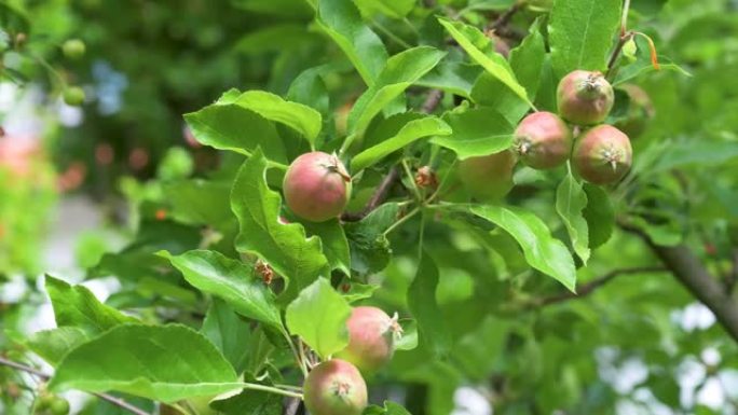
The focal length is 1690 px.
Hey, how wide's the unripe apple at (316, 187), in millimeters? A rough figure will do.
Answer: 30 mm
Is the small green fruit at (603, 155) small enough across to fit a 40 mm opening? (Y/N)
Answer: Y
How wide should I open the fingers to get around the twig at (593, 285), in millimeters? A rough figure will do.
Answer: 6 mm
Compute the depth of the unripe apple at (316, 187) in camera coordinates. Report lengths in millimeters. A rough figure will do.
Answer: 752 mm
